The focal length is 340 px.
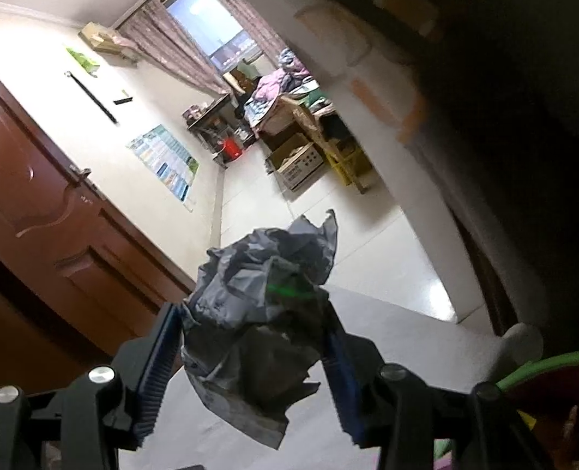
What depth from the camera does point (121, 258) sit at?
1.061 metres

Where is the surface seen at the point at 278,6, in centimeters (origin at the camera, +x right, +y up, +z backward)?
(-0.3, 14.4, -17.7)

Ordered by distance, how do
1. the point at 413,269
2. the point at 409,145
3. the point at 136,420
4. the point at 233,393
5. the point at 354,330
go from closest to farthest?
the point at 136,420, the point at 233,393, the point at 409,145, the point at 354,330, the point at 413,269

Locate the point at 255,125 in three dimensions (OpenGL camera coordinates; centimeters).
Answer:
(-21.8, 74.3, -219.6)

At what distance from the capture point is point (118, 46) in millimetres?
2987

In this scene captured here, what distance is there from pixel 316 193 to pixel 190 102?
302.7cm

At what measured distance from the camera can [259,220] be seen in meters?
2.190

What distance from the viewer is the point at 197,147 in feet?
12.277

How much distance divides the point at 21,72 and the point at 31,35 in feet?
2.392

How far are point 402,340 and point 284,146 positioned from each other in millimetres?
1920

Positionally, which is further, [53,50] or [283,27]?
[53,50]

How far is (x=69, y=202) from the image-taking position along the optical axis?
3.179ft

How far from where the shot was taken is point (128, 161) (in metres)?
1.896

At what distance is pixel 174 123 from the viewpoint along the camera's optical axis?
3.621m

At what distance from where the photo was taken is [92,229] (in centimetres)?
100.9

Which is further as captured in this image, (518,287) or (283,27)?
(518,287)

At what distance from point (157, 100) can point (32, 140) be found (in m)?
3.066

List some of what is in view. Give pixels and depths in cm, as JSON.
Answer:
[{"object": "crumpled grey plastic bag", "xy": [256, 308], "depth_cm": 10.0}, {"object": "white table", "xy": [403, 336], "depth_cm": 38.9}]
